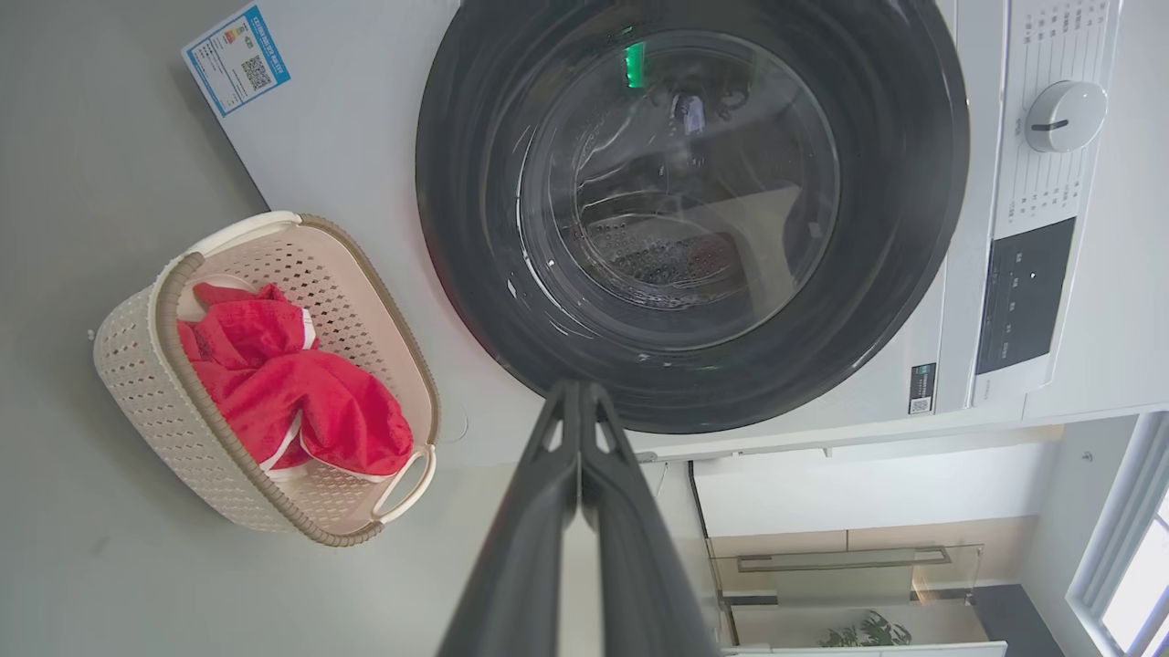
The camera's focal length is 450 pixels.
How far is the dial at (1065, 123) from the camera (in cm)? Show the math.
Physical size ~ 5.0 cm
Edges: (1065, 80), (1065, 151)
Apparent size = 151 - 80 = 71 px
Depth = focal length * physical size / apparent size = 450 * 5.0 / 71 = 31.7 cm
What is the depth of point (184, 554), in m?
0.39
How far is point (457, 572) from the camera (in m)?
0.78
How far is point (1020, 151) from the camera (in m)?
0.33
